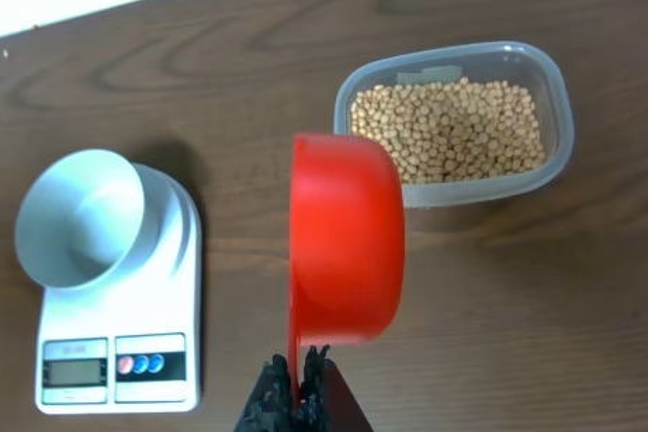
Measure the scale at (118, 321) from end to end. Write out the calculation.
True size: about 21.9 cm
Edges: (108, 152), (108, 413)
Size in pixels = 413 - 152 = 261 px
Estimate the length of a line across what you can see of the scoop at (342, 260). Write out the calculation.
True size: about 2.4 cm
Edges: (290, 260), (403, 262)
Size in pixels = sqrt((403 - 290)^2 + (262 - 260)^2) = 113 px
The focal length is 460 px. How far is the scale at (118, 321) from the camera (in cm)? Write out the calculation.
Depth = focal length * true size / size in pixels = 460 * 21.9 / 261 = 38.6 cm
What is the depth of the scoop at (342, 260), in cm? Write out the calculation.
Depth = focal length * true size / size in pixels = 460 * 2.4 / 113 = 9.8 cm
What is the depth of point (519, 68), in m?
0.334
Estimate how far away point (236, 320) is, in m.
0.395
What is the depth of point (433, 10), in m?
0.442
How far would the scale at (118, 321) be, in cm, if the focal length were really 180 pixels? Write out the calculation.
Depth = focal length * true size / size in pixels = 180 * 21.9 / 261 = 15.1 cm
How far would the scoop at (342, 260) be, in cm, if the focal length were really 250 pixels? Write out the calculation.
Depth = focal length * true size / size in pixels = 250 * 2.4 / 113 = 5.3 cm
